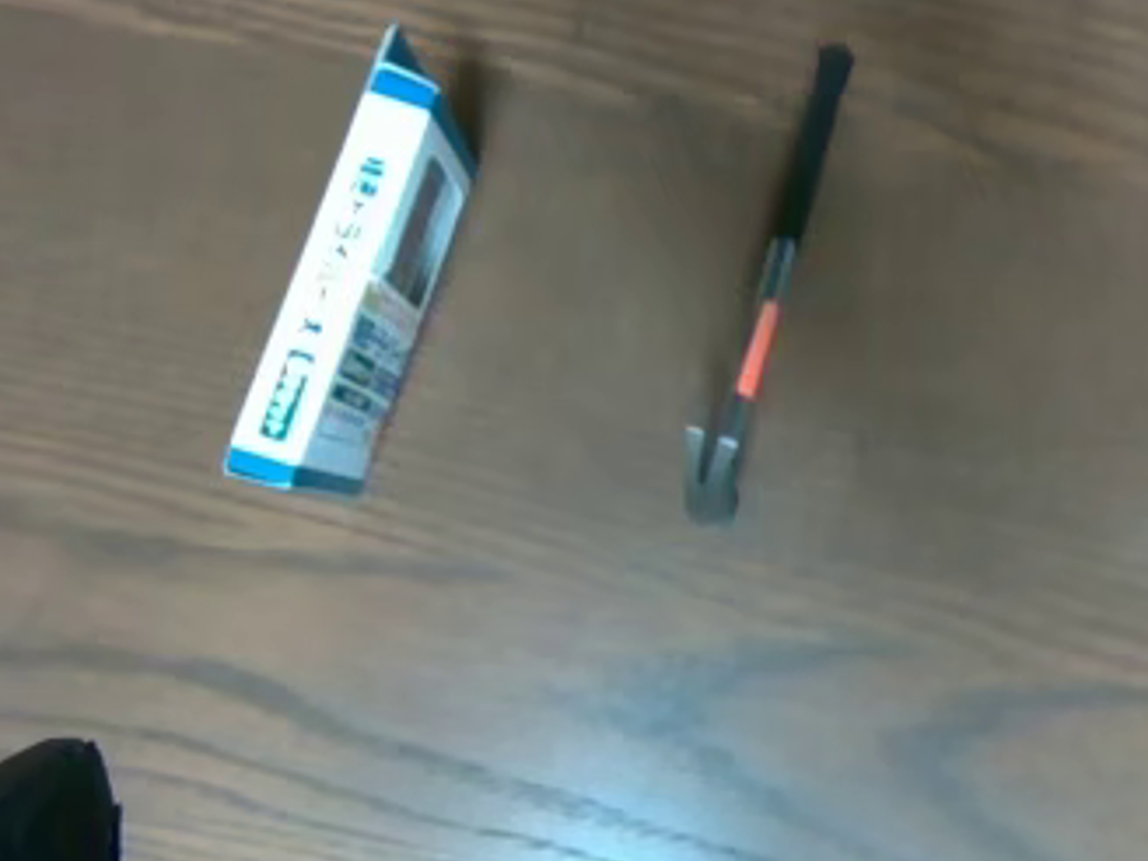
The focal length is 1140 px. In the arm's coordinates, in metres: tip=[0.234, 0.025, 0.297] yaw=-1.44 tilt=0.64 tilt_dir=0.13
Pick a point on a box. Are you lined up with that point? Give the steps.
Box: at (365, 281)
Where the gripper would land if lowered vertically: (737, 652)
Gap right in the image ≈ -0.114 m
Gap up in the image ≈ 0.112 m
Image right, in the arm's axes = (cos(yaw), sin(yaw)) = (cos(-1.44), sin(-1.44)) = (0.130, -0.991)
Image up, in the arm's axes = (-sin(yaw), cos(yaw)) = (0.991, 0.130)
Move = gap right × image right + gap up × image up = -0.114 × (0.130, -0.991) + 0.112 × (0.991, 0.130) = (0.096, 0.128) m
New position = tip + move = (0.234, 0.025) + (0.096, 0.128) = (0.330, 0.153) m
Length of the move = √(0.096² + 0.128²) = 0.160 m
Lined up (within 0.02 m)? 0.160 ≥ 0.02, so no
